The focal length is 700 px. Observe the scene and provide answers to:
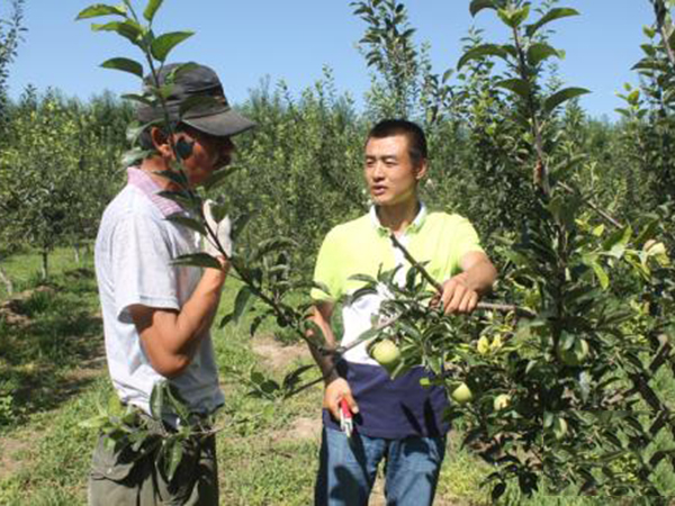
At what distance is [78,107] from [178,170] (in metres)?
31.2

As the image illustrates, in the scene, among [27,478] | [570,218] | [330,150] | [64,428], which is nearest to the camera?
[570,218]

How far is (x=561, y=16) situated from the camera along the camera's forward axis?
2.91 ft

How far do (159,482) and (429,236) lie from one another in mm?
934

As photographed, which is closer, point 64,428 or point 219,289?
point 219,289

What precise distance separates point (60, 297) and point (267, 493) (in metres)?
6.62

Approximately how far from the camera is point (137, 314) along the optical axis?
1421 millimetres

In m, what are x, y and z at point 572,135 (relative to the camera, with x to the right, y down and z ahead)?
(0.93, -0.47, 2.78)

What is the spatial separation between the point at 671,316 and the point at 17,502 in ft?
11.1

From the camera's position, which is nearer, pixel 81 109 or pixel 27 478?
pixel 27 478

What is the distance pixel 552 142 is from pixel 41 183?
10.6 m

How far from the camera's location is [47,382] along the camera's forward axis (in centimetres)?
575

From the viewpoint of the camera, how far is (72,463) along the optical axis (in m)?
4.10

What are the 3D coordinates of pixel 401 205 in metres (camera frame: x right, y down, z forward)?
(0.18, -0.14, 2.01)

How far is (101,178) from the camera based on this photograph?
14719 millimetres

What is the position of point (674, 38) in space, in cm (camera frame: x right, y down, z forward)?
(55, -35, 115)

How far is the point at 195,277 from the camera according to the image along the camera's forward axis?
1.58m

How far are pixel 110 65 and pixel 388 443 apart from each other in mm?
1345

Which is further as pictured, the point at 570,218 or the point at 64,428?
the point at 64,428

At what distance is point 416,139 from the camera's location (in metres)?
2.01

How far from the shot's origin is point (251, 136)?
20.2m

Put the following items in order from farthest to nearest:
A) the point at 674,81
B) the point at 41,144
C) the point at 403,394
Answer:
1. the point at 41,144
2. the point at 403,394
3. the point at 674,81

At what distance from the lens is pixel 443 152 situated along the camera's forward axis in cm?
404
